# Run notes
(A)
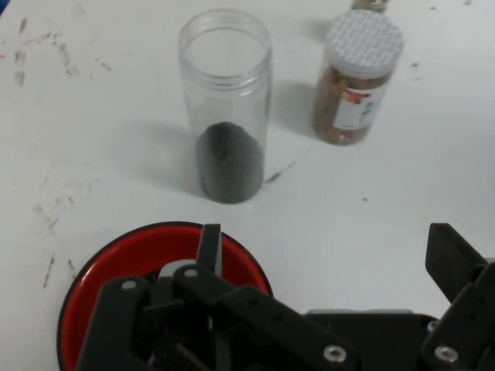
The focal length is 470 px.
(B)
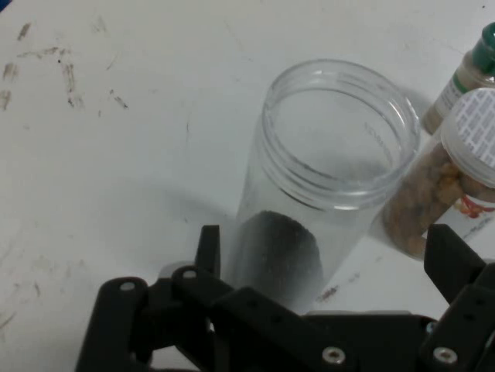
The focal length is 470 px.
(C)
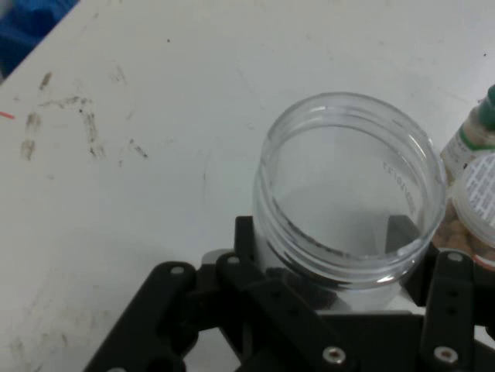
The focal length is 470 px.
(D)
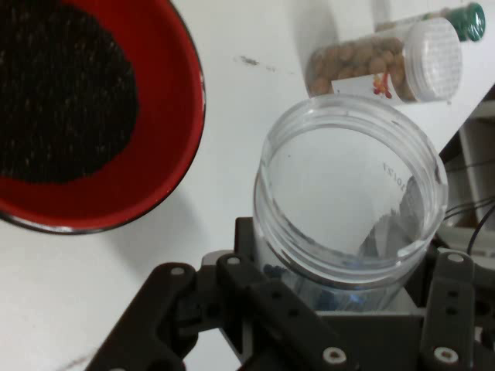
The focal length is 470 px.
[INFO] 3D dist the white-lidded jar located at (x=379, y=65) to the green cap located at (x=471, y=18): 12.9 centimetres
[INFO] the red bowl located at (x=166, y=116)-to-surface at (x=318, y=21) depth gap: 15.0 centimetres
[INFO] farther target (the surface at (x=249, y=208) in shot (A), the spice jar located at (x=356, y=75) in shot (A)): the surface at (x=249, y=208) in shot (A)
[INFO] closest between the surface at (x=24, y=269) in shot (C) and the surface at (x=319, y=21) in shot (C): the surface at (x=24, y=269) in shot (C)
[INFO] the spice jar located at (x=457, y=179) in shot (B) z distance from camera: 27.9 centimetres
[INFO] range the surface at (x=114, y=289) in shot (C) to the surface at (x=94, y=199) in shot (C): 8.0 centimetres
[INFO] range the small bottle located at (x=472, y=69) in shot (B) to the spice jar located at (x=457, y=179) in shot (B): 12.9 centimetres
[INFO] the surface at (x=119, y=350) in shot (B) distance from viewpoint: 10.3 centimetres
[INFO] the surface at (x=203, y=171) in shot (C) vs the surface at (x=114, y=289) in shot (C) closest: the surface at (x=114, y=289) in shot (C)
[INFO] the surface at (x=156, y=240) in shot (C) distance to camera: 37.1 centimetres
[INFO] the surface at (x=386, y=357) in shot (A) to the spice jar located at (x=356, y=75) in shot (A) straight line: 31.8 centimetres
